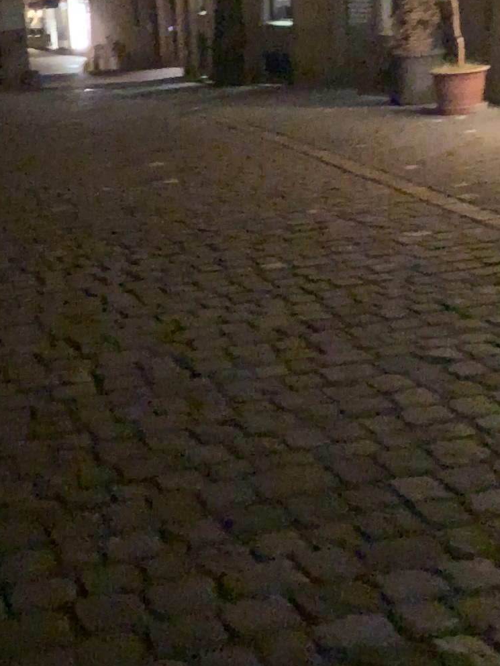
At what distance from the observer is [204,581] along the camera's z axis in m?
2.32

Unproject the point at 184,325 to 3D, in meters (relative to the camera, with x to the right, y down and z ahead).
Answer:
(-0.25, -0.03, 4.03)

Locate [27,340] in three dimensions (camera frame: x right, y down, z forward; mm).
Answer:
(-825, 29, 3913)

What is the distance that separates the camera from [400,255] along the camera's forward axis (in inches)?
193

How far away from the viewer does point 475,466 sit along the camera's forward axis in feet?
9.34

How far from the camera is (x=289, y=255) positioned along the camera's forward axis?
4.99m

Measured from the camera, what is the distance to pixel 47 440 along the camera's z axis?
3050mm

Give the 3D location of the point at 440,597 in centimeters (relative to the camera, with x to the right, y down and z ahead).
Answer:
(39, 55, 227)

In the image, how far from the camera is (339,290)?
4.39 m

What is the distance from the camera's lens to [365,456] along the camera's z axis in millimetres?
2912

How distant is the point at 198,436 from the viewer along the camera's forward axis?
306cm

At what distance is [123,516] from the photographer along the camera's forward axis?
261cm
